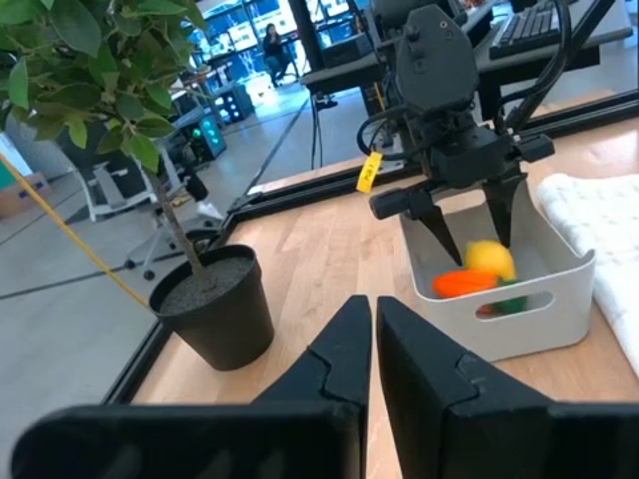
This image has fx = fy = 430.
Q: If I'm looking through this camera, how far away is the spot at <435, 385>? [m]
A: 0.063 meters
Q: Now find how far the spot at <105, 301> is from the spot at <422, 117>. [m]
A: 2.850 meters
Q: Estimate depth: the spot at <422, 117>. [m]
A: 0.398 meters
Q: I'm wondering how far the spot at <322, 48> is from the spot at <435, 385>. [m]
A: 1.253 meters
